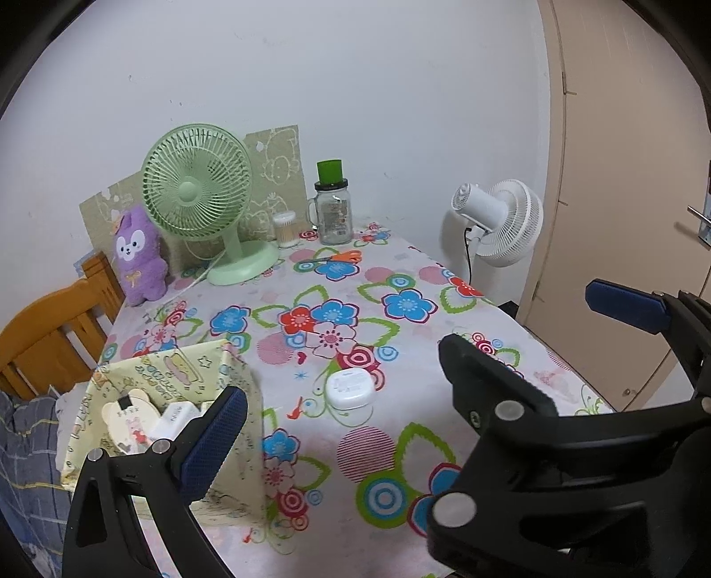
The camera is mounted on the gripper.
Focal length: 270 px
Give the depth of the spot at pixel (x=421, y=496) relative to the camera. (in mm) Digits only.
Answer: 196
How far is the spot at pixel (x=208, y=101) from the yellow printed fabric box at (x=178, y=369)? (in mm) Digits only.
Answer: 575
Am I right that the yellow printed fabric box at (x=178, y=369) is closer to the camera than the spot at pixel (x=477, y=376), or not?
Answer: no
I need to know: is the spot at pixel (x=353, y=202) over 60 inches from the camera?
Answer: no
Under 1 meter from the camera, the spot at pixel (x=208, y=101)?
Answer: yes
